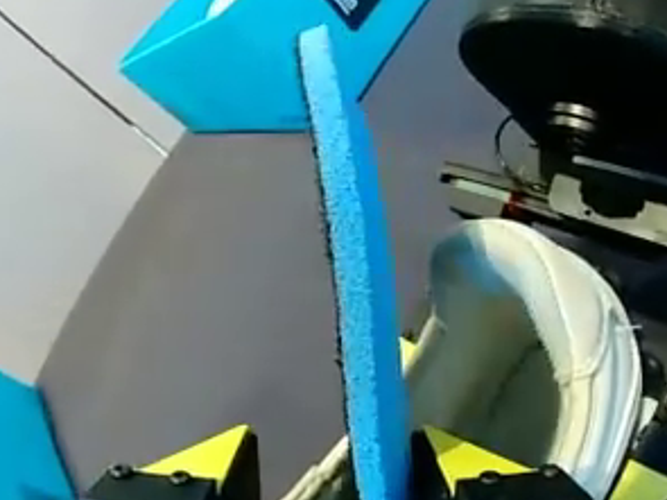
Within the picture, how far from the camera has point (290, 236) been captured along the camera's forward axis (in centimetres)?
35.7

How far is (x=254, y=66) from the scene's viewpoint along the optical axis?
1.179ft

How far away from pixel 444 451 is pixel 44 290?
1.71 meters

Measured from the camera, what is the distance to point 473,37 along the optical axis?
0.10 metres

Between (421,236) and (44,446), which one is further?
(44,446)

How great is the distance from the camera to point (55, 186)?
1.42 meters

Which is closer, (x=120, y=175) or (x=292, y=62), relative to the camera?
(x=292, y=62)

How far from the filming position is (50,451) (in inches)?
15.87

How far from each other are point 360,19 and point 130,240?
37.3 cm

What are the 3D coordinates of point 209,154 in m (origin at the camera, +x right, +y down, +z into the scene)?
(-0.143, -0.109, 0.532)

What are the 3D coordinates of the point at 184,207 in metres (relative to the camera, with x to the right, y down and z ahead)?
(-0.162, -0.047, 0.502)

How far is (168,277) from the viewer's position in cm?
44.4

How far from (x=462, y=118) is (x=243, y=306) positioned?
0.21 m

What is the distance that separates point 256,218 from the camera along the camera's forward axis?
0.40 metres

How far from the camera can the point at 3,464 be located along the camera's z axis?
31.7cm

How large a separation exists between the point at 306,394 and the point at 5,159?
4.949 ft

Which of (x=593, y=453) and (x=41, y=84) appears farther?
(x=41, y=84)
